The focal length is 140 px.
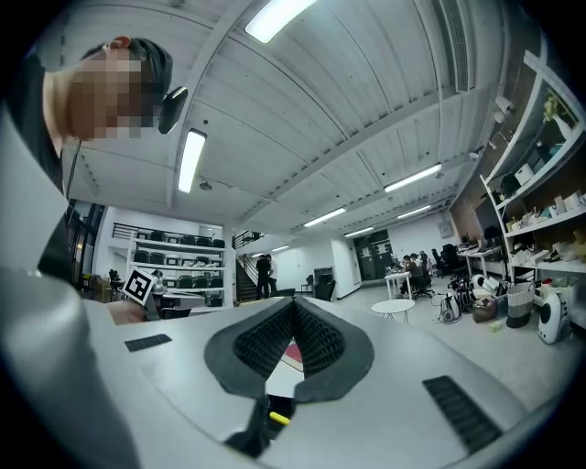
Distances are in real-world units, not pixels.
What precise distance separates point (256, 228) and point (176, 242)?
237.2 cm

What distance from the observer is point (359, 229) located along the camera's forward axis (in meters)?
5.259

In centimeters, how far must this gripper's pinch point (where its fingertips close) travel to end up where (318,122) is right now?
205.5

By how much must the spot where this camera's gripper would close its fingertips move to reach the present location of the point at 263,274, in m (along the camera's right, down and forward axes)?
(-0.936, 1.292, 3.925)

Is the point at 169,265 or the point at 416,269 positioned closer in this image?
the point at 169,265

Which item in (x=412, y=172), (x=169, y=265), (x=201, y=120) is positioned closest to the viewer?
(x=201, y=120)

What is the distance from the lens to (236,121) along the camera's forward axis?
1.364 meters

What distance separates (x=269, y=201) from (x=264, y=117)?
1.639m

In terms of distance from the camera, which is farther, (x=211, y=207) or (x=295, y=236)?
(x=295, y=236)

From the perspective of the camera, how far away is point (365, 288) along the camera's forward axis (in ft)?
18.107

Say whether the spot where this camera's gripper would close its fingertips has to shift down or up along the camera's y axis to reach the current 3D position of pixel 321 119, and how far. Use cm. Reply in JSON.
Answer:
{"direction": "up", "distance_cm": 147.5}

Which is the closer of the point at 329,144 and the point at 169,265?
the point at 329,144

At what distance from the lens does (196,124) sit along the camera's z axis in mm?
1243

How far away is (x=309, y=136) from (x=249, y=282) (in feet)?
16.141

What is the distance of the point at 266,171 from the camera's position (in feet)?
7.697

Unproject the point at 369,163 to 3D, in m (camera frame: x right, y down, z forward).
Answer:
(1.440, -1.277, 2.316)

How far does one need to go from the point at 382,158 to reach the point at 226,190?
123.52 inches

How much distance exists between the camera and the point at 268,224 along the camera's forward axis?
4.720m

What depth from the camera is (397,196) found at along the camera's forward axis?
355.7cm

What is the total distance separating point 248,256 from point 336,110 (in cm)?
493.8

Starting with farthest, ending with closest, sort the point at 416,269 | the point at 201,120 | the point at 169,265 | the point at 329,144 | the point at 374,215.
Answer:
the point at 374,215 > the point at 416,269 > the point at 169,265 > the point at 329,144 > the point at 201,120

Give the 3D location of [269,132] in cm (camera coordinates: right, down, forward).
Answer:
(-32.8, -130.0, 160.4)

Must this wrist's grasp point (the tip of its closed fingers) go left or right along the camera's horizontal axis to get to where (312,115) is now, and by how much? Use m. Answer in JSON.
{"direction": "right", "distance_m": 0.236}

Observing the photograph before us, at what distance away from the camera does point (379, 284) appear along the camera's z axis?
525.8 cm

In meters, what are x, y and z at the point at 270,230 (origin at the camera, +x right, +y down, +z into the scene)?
(-0.823, 0.010, 4.740)

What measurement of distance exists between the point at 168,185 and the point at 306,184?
2.631 meters

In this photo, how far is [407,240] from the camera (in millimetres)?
4691
